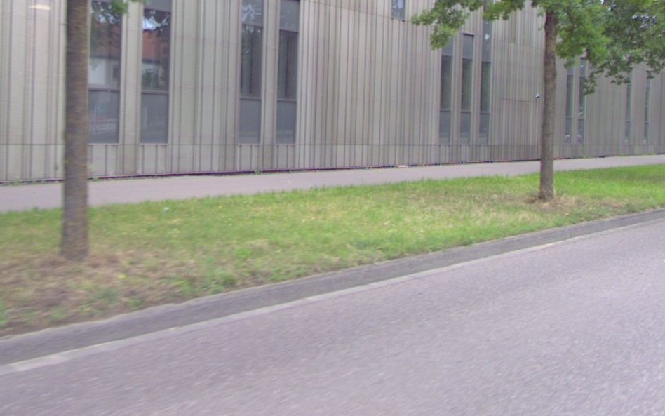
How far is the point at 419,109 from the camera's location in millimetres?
22534

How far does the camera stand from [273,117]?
17549 millimetres

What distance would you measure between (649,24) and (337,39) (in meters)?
9.93

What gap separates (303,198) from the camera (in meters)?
12.6

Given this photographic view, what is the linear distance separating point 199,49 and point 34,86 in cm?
421

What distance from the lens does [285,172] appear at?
679 inches

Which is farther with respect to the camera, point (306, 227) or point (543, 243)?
point (543, 243)

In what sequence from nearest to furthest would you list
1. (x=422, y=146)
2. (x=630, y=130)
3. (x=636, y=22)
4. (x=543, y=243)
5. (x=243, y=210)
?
(x=543, y=243), (x=243, y=210), (x=636, y=22), (x=422, y=146), (x=630, y=130)

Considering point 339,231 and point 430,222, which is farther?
point 430,222

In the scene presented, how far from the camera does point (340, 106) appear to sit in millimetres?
19621

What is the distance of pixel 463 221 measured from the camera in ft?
35.0

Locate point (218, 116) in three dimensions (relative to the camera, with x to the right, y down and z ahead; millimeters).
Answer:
(-2682, -2060, 16193)

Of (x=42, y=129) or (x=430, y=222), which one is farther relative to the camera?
(x=42, y=129)

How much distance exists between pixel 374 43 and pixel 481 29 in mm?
6297

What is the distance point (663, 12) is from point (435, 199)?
971 centimetres

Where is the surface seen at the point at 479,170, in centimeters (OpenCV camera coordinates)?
(422, -110, 2150)

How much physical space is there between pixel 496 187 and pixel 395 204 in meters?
4.42

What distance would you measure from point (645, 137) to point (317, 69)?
2514 centimetres

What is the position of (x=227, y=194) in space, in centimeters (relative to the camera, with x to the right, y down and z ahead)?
(-183, -21, 1215)

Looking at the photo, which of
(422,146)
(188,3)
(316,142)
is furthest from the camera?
(422,146)

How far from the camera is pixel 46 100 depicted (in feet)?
41.7

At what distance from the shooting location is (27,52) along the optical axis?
12.3 m

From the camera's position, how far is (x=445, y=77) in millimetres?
24085
